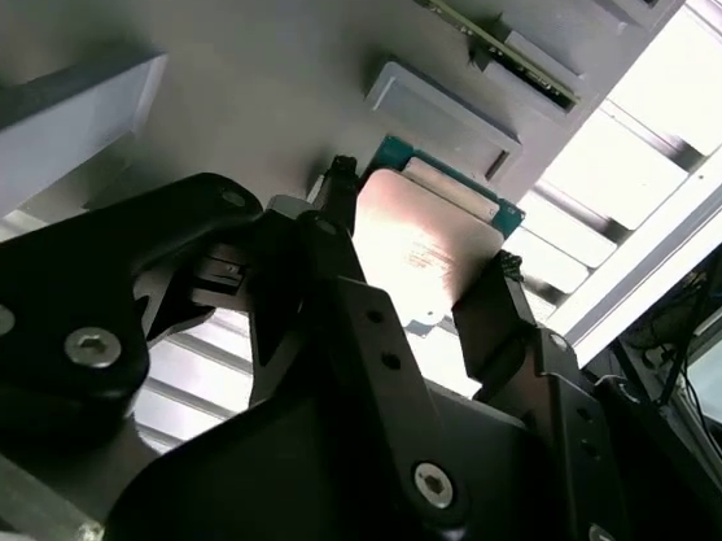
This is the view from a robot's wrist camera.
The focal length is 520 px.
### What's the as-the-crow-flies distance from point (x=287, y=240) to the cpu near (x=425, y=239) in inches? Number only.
1.8

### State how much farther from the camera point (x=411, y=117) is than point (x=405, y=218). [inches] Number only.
1.6

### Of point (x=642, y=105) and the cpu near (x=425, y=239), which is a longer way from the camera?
point (x=642, y=105)

